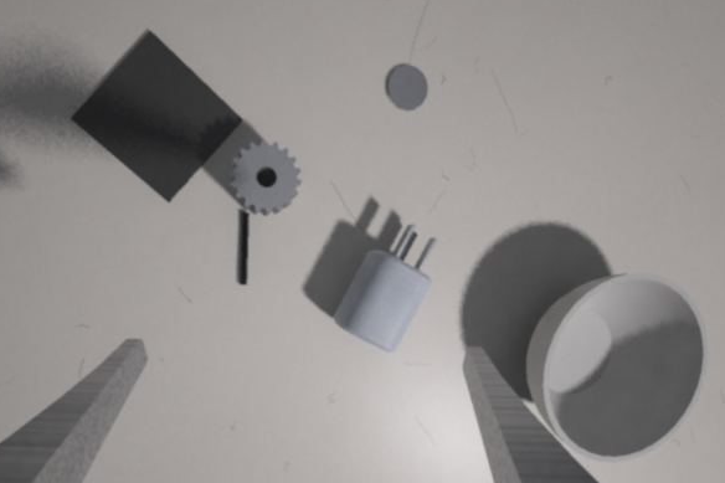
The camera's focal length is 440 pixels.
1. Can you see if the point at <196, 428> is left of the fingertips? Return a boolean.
true
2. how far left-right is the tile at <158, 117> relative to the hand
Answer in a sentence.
The lateral move that lines the hand up with the tile at <158, 117> is 7.1 centimeters to the left.
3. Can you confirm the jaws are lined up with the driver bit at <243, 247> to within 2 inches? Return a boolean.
true
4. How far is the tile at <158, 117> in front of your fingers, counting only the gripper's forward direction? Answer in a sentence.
The axial distance from the jaws to the tile at <158, 117> is 10.9 centimeters.
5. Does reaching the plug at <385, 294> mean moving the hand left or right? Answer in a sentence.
Measured against the claw, the plug at <385, 294> lies right.
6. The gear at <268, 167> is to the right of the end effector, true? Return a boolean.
false
